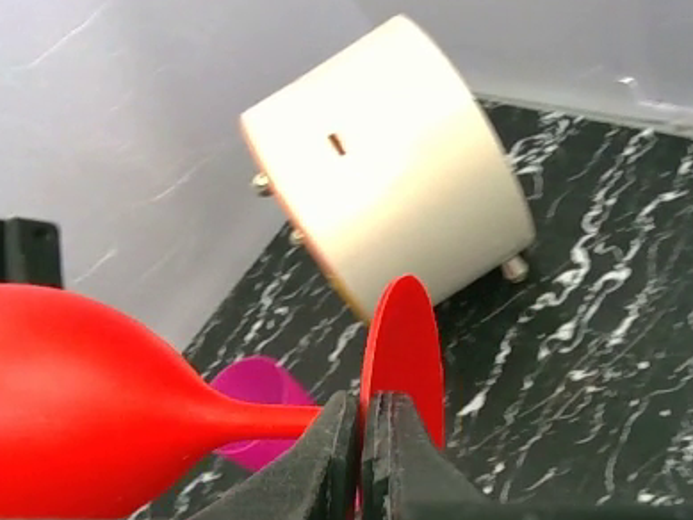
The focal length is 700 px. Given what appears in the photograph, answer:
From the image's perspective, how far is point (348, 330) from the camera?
0.762 metres

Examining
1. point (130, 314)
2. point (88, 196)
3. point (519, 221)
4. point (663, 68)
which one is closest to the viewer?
point (519, 221)

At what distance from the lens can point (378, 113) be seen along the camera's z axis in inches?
21.89

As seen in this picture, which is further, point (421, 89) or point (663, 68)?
point (663, 68)

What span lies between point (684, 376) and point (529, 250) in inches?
8.27

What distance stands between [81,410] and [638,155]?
0.670 m

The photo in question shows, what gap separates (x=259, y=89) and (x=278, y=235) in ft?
0.588

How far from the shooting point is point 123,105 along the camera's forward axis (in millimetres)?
779

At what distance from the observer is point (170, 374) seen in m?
0.193

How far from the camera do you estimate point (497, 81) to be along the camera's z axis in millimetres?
876

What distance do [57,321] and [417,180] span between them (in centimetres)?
38.7

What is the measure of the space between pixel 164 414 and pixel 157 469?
15mm

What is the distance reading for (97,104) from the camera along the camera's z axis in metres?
0.761

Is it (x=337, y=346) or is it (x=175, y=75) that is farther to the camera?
(x=175, y=75)

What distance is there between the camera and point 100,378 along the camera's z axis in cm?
18.4

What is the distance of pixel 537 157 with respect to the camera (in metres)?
0.785

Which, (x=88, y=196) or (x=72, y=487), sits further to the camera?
(x=88, y=196)

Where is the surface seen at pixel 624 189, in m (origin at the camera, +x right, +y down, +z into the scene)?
(0.282, -0.072, 0.700)

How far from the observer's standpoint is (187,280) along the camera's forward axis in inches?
35.05

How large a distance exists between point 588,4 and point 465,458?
1.524 feet

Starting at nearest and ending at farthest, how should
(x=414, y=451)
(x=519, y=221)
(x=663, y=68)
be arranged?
(x=414, y=451) → (x=519, y=221) → (x=663, y=68)

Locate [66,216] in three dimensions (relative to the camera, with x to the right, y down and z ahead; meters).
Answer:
(-0.293, -0.044, 0.769)

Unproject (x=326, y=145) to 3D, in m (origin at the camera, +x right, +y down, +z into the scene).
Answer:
(-0.014, -0.088, 0.557)
